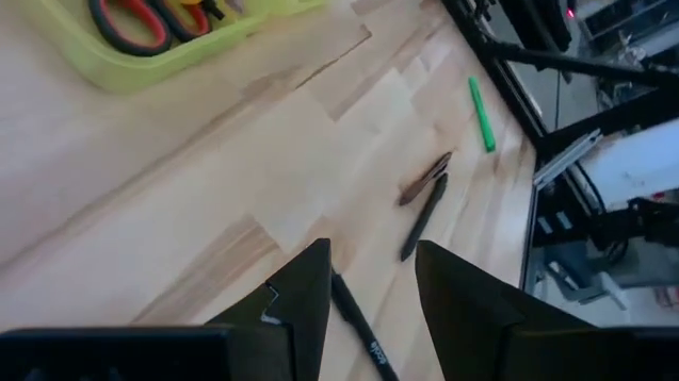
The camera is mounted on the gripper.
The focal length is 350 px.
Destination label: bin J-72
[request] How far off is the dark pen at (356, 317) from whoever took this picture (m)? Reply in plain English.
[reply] I'd estimate 0.253 metres.
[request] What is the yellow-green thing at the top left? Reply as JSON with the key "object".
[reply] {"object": "plastic container"}
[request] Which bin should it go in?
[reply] It should go in bin J-72.
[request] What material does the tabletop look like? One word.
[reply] Wood
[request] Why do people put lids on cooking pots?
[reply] A lid traps heat and steam, so food cooks faster and less water boils away.
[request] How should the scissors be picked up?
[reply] By the handles, blades pointing away.
